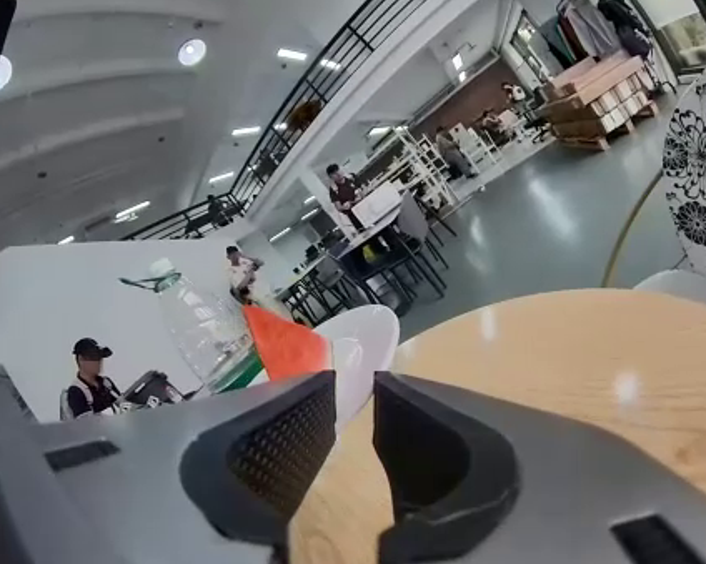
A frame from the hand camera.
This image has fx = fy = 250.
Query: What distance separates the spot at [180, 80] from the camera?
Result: 323.0 centimetres
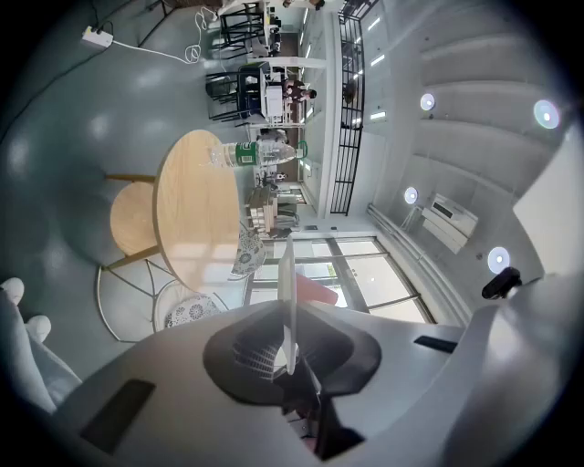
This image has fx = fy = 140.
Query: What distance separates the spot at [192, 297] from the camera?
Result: 58.7 centimetres
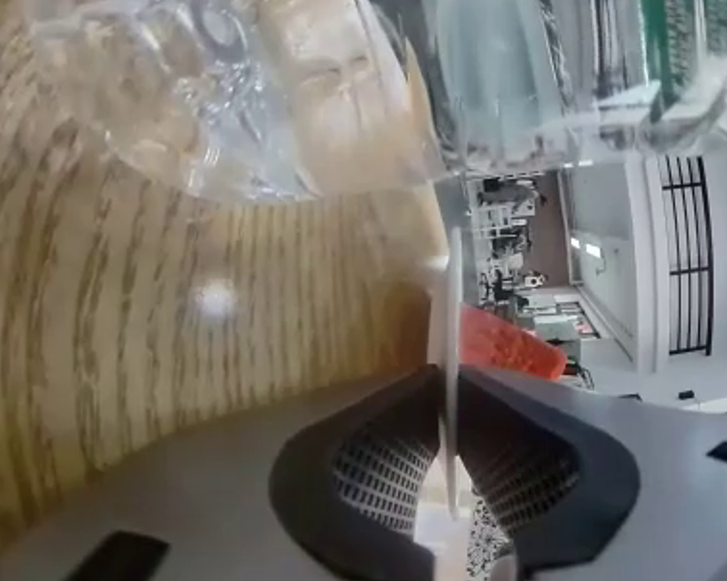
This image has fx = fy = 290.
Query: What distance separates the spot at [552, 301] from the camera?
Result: 470.1 centimetres
